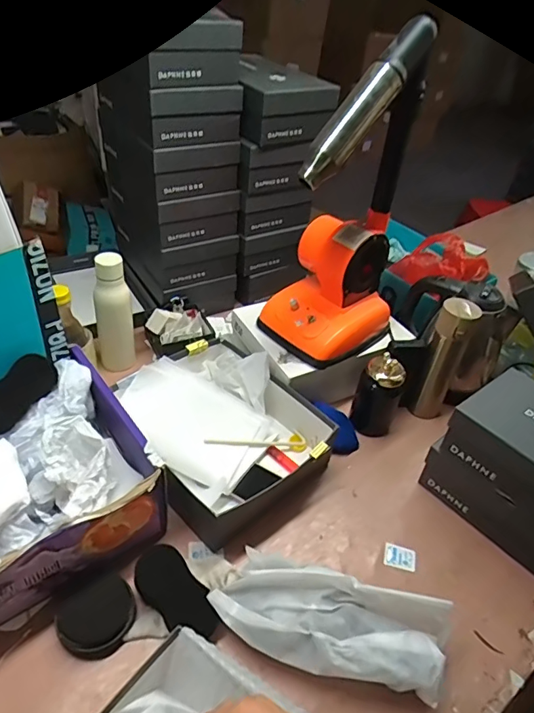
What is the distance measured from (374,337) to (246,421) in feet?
0.974

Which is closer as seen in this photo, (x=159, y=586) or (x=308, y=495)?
(x=159, y=586)

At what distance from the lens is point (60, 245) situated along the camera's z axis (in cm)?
241.8

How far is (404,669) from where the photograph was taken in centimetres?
56.0

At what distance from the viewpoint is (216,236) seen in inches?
41.12

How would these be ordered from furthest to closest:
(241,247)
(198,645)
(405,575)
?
(241,247)
(405,575)
(198,645)

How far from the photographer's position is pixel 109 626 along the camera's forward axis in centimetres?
61.5

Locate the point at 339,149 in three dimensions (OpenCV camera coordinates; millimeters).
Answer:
(99, -281, 676)

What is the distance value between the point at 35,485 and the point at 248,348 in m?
0.454

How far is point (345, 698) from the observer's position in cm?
58.9

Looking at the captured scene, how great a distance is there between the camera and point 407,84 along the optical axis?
68.3 centimetres

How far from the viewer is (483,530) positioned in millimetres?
769

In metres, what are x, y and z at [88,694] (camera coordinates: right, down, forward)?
(-0.208, 0.394, 0.580)

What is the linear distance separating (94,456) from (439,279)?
0.682 meters

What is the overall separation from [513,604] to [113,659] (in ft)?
1.782

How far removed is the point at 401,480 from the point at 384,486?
34mm

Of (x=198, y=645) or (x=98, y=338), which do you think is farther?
(x=98, y=338)

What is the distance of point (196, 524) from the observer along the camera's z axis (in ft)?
2.448

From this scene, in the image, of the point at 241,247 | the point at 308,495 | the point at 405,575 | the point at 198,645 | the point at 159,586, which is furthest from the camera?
the point at 241,247

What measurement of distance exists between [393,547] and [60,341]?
596 mm

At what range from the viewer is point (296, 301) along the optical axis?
900 mm

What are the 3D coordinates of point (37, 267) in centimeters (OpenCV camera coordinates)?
(-31.9, -12.4, 69.2)
